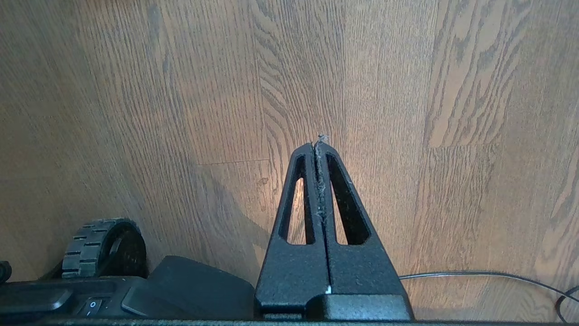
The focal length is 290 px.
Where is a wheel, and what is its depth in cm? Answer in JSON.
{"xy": [105, 249], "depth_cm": 44.3}
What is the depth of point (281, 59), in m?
0.42
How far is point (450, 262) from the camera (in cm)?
55.9
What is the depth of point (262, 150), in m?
0.48
